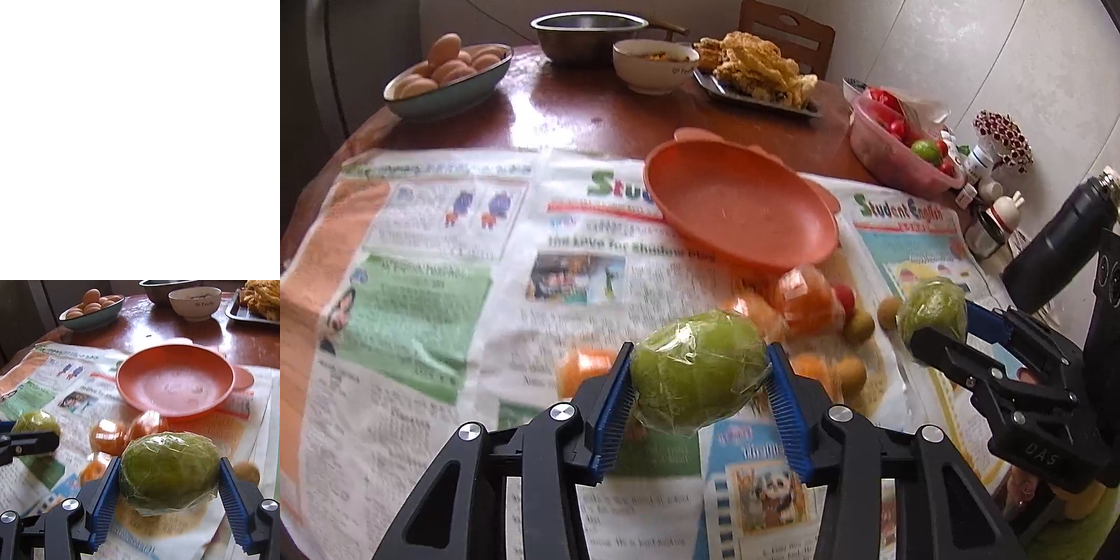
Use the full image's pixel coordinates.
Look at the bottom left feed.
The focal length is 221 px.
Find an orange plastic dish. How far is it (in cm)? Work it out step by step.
Pixel: (174, 380)
Edge pixels: (116, 384), (235, 377)
Size in pixels = sqrt((235 - 116)^2 + (384 - 377)^2) = 119 px
True size: about 14.3 cm
Depth = focal length * true size / size in pixels = 221 * 14.3 / 119 = 26.6 cm
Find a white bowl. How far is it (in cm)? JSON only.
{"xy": [194, 303], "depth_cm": 39.2}
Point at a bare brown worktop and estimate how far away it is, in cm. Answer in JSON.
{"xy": [272, 347], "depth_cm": 33.2}
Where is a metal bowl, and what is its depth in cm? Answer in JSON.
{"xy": [173, 285], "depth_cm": 47.4}
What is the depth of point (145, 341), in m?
0.40
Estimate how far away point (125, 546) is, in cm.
14.7
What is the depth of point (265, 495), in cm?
16.1
